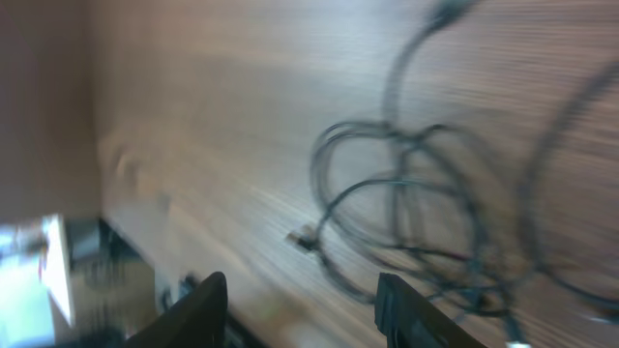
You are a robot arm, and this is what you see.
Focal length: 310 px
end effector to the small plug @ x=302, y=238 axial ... 8.2 inches
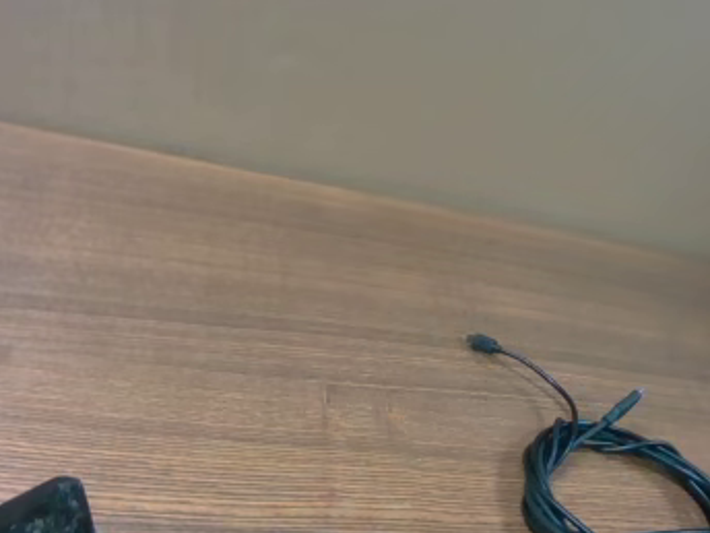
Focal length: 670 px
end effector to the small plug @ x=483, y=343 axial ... 12.7 inches
